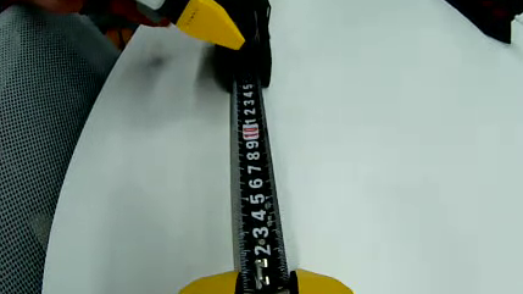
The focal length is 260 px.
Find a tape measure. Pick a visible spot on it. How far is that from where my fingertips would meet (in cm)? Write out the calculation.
Where the fingertips would meet: pixel (274, 260), depth ~ 12.5 cm
Tape measure: pixel (254, 192), depth ~ 13.1 cm
Forward = object depth - fingertip depth = 13.1 - 12.5 = 0.6 cm
Right of the fingertips ~ -1.1 cm
Down from the fingertips ~ -3.6 cm
Straight-line distance = sqrt(forward**2 + right**2 + down**2) = sqrt(0.6**2 + (-1.1)**2 + (-3.6)**2) = 3.8 cm
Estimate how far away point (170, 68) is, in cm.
26.0
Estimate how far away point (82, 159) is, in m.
0.187
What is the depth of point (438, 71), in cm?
21.9
